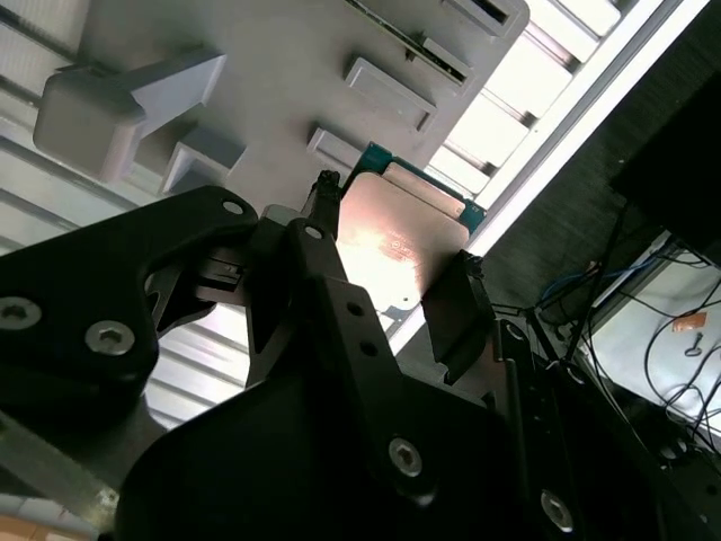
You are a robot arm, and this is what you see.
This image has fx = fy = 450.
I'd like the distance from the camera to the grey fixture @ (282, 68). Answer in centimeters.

26.9 centimeters.

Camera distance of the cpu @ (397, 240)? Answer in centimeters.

15.0 centimeters.

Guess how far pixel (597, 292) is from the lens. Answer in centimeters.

115.0 centimeters.

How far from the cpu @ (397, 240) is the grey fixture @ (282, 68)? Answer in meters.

0.173 meters.

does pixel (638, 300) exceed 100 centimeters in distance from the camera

Yes.

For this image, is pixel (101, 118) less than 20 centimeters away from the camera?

Yes.

